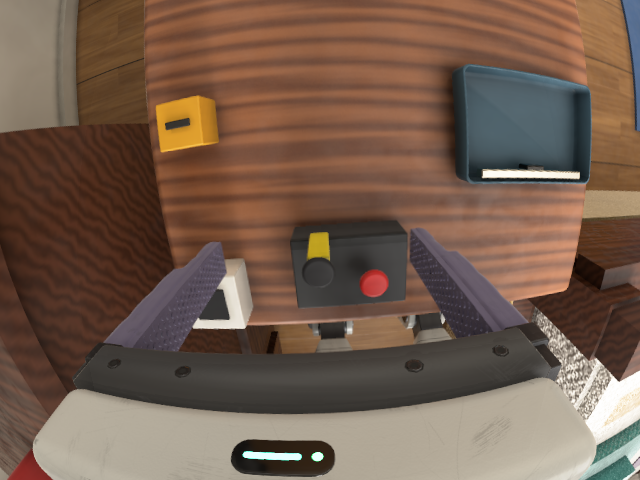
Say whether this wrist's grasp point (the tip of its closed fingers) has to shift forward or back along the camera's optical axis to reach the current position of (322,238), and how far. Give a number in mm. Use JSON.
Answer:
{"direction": "forward", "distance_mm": 78}

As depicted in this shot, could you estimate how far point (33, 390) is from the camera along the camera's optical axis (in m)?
0.161

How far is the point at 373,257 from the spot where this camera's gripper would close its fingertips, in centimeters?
12.0

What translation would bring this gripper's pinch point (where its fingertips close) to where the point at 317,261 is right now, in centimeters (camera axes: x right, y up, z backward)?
(0.1, -0.8, -2.4)

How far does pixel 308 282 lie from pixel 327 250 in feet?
0.113

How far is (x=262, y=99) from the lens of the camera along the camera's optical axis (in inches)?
12.10

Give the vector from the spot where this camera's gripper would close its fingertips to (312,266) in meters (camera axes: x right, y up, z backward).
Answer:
(-0.003, -0.012, -0.026)

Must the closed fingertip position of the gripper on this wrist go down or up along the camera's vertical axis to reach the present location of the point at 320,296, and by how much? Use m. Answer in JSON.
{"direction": "down", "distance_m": 0.053}

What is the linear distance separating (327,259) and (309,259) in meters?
0.014

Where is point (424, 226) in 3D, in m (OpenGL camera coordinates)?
(0.124, 0.016, -0.353)

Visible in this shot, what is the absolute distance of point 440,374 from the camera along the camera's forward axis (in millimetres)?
64

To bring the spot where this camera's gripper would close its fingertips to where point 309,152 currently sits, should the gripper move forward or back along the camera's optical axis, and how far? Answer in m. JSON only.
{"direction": "forward", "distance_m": 0.119}

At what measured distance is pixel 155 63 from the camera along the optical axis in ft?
0.947

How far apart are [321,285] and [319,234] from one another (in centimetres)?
7.1

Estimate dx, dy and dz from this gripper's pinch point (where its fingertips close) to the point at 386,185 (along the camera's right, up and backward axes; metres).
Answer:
(0.078, 0.069, -0.130)

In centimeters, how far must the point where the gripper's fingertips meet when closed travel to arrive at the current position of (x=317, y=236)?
8.5

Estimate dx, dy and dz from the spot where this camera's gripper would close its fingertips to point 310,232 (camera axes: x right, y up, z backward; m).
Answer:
(-0.007, 0.016, -0.121)

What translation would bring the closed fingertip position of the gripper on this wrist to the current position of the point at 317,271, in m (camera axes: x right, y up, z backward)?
(0.001, -0.016, -0.027)

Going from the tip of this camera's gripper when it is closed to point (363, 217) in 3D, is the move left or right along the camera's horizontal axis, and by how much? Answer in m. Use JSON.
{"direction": "right", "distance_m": 0.053}

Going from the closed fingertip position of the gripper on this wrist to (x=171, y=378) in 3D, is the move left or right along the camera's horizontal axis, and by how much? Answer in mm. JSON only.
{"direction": "left", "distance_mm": 35}
